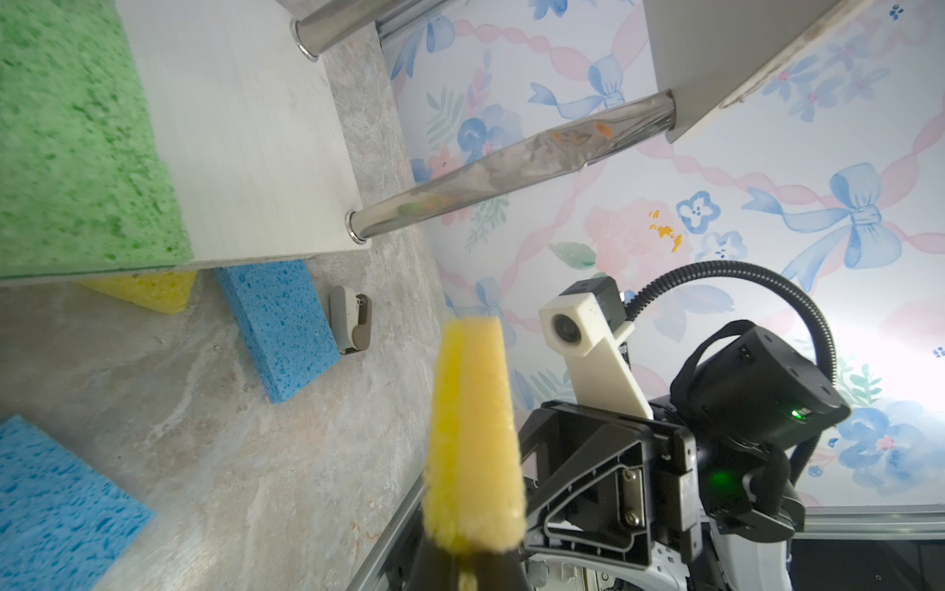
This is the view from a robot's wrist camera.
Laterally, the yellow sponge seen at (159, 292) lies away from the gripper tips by 7.3 inches left.
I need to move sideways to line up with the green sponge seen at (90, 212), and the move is 5.7 inches left.
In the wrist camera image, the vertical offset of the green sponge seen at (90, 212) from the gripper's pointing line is 2.3 inches up.
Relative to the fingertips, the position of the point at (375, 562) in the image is lower.
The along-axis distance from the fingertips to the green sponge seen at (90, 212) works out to 2.6 inches.
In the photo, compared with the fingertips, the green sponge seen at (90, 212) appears higher.
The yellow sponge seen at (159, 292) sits 7.9 inches from the camera.
